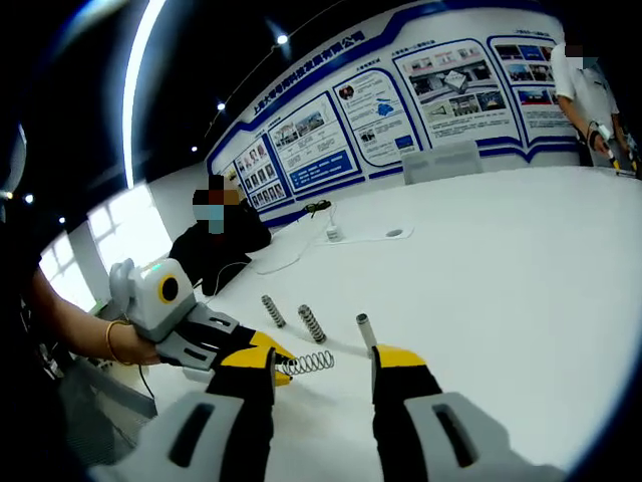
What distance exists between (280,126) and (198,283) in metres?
2.604

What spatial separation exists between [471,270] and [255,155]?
3.553 m

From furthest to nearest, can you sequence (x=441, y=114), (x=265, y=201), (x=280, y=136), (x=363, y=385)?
(x=265, y=201)
(x=280, y=136)
(x=441, y=114)
(x=363, y=385)

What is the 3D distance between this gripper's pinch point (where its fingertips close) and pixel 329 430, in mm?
101

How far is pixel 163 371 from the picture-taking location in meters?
0.277

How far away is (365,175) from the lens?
90.40 inches

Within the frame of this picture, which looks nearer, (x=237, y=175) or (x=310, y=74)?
(x=310, y=74)

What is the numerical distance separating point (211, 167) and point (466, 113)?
4.868 meters

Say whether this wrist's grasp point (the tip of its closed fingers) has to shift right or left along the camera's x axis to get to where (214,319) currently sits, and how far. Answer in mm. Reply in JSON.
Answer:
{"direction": "left", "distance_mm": 122}

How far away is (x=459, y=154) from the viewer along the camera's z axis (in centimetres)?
77.3

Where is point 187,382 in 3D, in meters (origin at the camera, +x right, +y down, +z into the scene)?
(-0.227, 0.220, 0.240)

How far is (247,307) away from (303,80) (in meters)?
2.703

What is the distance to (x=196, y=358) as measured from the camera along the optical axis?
0.467 feet

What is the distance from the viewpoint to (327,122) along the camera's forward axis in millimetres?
2174

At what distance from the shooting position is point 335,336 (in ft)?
0.842

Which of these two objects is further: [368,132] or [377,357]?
[368,132]

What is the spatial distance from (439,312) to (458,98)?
2.077 m

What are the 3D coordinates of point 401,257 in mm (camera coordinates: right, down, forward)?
(143, 17, 375)

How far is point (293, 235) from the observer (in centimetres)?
86.7

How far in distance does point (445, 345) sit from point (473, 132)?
2.073 m

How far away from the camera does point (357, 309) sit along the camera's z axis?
0.956ft

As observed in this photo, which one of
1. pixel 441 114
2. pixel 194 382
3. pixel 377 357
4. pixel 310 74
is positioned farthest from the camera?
pixel 310 74

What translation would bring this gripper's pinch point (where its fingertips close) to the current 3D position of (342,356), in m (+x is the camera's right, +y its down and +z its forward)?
(0.017, 0.063, 0.094)

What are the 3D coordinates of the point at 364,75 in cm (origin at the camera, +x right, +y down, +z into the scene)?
(41.6, -179.2, 162.3)

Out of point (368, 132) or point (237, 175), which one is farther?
point (237, 175)

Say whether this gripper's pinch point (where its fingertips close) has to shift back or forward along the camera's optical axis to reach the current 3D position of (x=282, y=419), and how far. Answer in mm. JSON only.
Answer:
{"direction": "forward", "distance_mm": 34}

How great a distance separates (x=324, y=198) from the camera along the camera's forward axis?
283.0 cm
